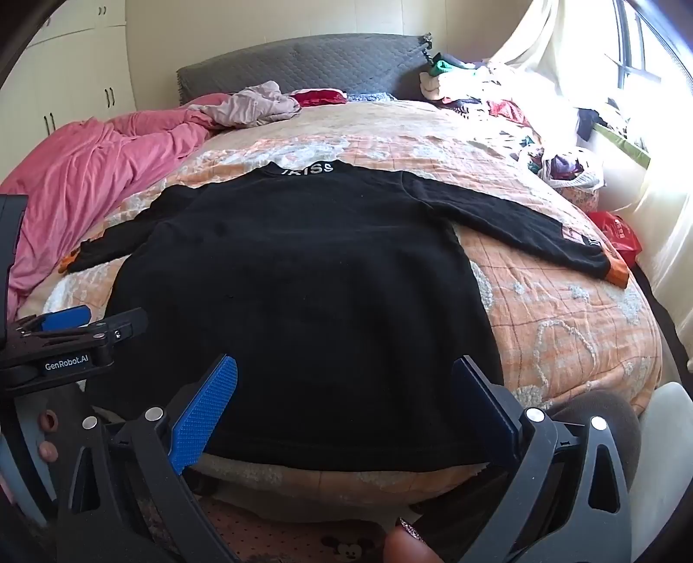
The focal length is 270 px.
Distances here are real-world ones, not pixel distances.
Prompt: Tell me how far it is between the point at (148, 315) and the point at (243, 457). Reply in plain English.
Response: As the crow flies, the point at (148, 315) to the point at (243, 457) is 17.8 centimetres.

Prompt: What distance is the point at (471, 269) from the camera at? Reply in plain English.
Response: Relative to the camera, the point at (471, 269) sits at a depth of 24.4 centimetres.

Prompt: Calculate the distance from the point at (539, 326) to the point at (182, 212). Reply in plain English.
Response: Between the point at (539, 326) and the point at (182, 212), the distance is 51.3 centimetres.

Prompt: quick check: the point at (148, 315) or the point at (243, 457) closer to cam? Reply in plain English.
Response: Of the point at (148, 315) and the point at (243, 457), the shallower in depth is the point at (243, 457).

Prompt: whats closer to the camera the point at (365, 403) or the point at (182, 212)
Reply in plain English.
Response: In the depth comparison of the point at (365, 403) and the point at (182, 212), the closer one is the point at (365, 403).

